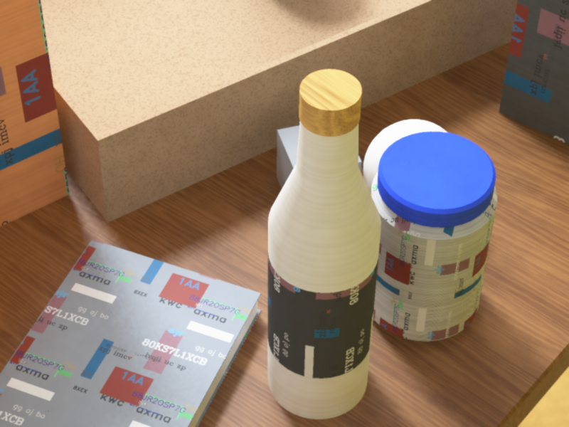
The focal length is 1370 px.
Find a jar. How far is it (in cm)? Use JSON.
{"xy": [432, 233], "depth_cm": 77.3}
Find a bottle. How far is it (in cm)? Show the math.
Location: (323, 258)
Endpoints: (268, 244), (379, 244)
Size in pixels = 379 - 268 = 111 px
Real size ≈ 5.8 cm
Depth = focal length × real size / size in pixels = 1370 × 5.8 / 111 = 71.6 cm
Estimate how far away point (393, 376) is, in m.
0.829
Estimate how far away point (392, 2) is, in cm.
107.5
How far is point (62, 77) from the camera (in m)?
1.010
